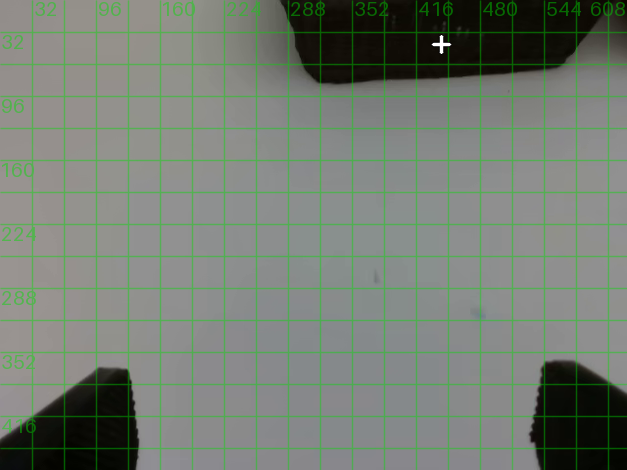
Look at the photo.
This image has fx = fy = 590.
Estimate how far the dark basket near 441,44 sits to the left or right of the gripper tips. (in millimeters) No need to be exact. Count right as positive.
99
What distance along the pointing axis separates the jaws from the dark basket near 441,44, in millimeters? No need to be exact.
407
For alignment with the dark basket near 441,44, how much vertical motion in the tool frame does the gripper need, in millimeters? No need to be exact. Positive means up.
31
